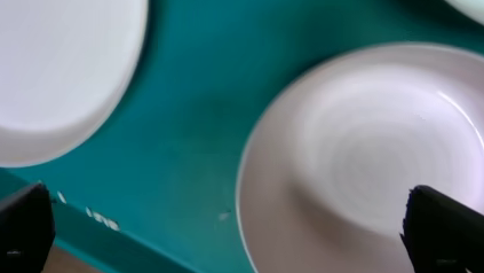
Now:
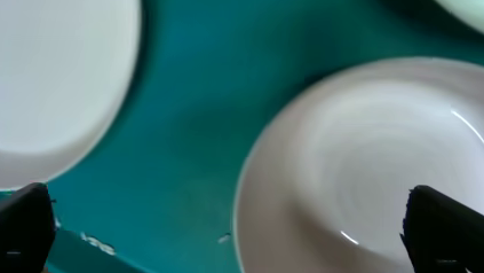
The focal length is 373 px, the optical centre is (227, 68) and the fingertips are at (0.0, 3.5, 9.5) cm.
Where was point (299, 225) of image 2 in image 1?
[298, 203]
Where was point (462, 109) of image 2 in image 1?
[454, 94]
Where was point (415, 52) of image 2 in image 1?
[412, 37]
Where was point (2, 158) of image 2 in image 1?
[6, 135]
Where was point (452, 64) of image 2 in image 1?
[447, 51]
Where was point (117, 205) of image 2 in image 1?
[121, 183]
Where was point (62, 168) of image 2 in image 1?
[66, 146]
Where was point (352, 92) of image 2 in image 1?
[350, 76]
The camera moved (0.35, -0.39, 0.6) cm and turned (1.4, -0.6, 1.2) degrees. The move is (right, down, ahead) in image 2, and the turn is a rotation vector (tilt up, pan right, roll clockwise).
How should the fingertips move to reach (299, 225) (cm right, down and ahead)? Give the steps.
Same point in image 1: (298, 203)
Lens distortion: small
Corrected for the turn = (298, 203) rotated by (-1.4, 0.6, -1.2) degrees = (306, 212)
Parallax in y = 212 - 225 = -13 px
Pixels from centre = 212 - 68 = 144 px
Depth = (focal length * move down - pixels from centre * move ahead) / parallax = (373 * (-0.39) - 144 * 0.6) / (-13) = (-145.47 - 86.4) / (-13) = -231.87 / (-13) = 17.8 cm
Right of the camera = (x - centre x) * depth / focal length = (299 - 227) * 17.8 / 373 = 3.4 cm
Down from the camera = (y - centre y) * depth / focal length = (225 - 68) * 17.8 / 373 = 7.5 cm
Offset = (right, down, depth) - fingertips = (3.4, 7.5, 17.8) - (0.0, 3.5, 9.5) = (3.4, 4.0, 8.3) cm
Is that point where the fingertips would close? no
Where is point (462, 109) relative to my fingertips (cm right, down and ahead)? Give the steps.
Same point in image 1: (454, 94)
Lens distortion: small
Corrected for the turn = (454, 94) rotated by (-1.4, 0.6, -1.2) degrees = (460, 99)
Parallax in y = 99 - 109 = -10 px
Pixels from centre = 99 - 68 = 31 px
Depth = (focal length * move down - pixels from centre * move ahead) / parallax = (373 * (-0.39) - 31 * 0.6) / (-10) = (-145.47 - 18.6) / (-10) = -164.07 / (-10) = 16.4 cm
Right of the camera: about 10.5 cm
Down from the camera: about 1.8 cm
Offset = (right, down, depth) - fingertips = (10.5, 1.8, 16.4) - (0.0, 3.5, 9.5) = (10.5, -1.7, 6.9) cm
Is that point where the fingertips would close? no
